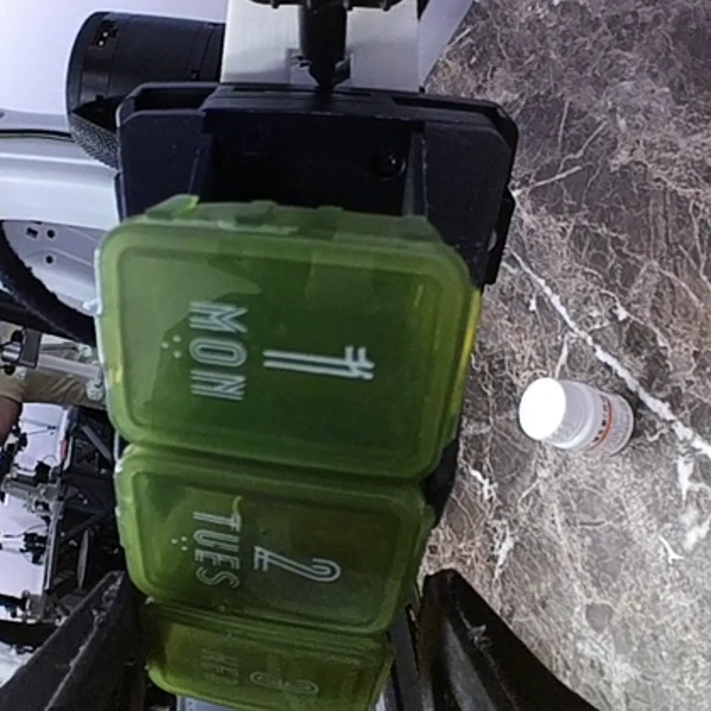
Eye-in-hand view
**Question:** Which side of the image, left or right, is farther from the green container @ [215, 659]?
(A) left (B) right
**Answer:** B

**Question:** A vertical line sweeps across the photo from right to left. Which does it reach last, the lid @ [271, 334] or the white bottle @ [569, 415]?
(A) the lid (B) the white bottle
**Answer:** A

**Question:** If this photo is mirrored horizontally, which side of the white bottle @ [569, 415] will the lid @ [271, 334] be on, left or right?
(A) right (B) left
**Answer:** A

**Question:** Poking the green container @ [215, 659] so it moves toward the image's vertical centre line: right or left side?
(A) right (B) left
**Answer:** B

